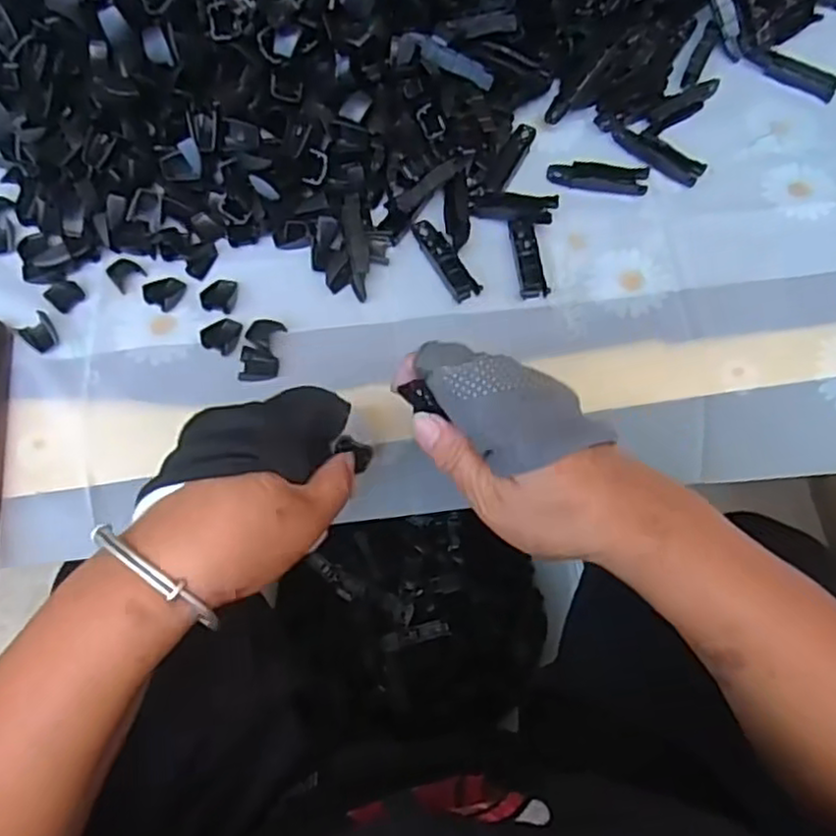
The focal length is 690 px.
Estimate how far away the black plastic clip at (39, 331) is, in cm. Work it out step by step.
Edge pixels: (25, 326), (48, 352)
Physical span ≈ 2.1 cm
Apparent span = √((48 - 25)² + (352 - 326)²) = 35 px
Depth = focal length × physical span / apparent span = 690 × 2.1 / 35 = 41.4 cm
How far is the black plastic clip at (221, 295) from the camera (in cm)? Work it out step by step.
Edge pixels: (199, 297), (237, 297)
Physical span ≈ 2.4 cm
Apparent span = 237 - 199 = 38 px
Depth = focal length × physical span / apparent span = 690 × 2.4 / 38 = 43.6 cm
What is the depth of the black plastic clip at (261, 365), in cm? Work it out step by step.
Edge pixels: (240, 362), (279, 362)
Physical span ≈ 2.4 cm
Apparent span = 279 - 240 = 39 px
Depth = focal length × physical span / apparent span = 690 × 2.4 / 39 = 42.5 cm
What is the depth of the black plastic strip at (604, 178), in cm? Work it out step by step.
Edge pixels: (546, 172), (647, 183)
Physical span ≈ 6.8 cm
Apparent span = √((647 - 546)² + (183 - 172)²) = 102 px
Depth = focal length × physical span / apparent span = 690 × 6.8 / 102 = 46.0 cm
